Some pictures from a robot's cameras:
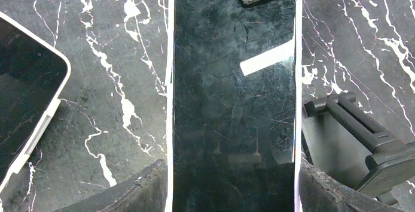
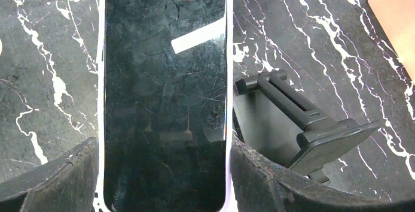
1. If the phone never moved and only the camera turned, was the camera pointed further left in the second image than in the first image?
no
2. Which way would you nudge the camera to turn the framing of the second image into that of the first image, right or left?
left
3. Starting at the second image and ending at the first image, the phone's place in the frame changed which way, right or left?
right
